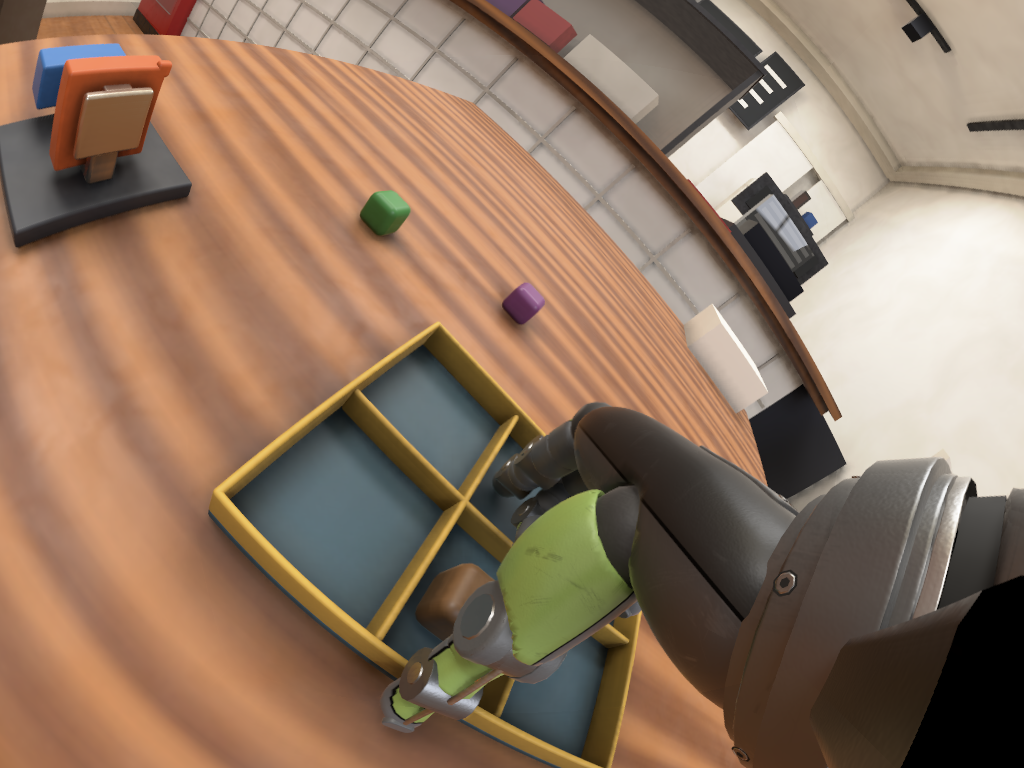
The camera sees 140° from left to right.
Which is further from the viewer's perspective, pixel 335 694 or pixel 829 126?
pixel 829 126

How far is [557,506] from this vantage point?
94 mm

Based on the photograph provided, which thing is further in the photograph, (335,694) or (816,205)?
(816,205)

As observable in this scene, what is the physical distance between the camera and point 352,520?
0.473 feet

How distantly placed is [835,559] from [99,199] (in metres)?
0.265

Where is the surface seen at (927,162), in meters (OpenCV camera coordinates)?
(3.163, -1.686, 1.716)

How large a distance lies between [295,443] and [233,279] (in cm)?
9.1

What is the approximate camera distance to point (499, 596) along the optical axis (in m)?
0.093

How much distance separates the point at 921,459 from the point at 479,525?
159 mm

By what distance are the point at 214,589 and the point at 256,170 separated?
247 mm

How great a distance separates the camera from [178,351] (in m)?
0.129

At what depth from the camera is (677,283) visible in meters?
1.143

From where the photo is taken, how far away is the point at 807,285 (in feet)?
8.422

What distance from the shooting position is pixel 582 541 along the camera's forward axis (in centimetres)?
8.2

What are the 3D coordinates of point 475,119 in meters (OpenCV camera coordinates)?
(-0.075, -0.542, 0.739)

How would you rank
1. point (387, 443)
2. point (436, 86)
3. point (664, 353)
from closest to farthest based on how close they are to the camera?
point (387, 443)
point (664, 353)
point (436, 86)

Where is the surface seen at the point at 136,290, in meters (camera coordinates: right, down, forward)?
(-0.159, -0.040, 0.124)

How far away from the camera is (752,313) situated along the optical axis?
3.609 ft

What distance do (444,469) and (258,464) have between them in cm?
9.3

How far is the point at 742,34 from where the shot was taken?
2.212 meters

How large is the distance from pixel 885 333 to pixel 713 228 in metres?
1.510

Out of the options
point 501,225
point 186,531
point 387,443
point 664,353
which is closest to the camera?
point 186,531
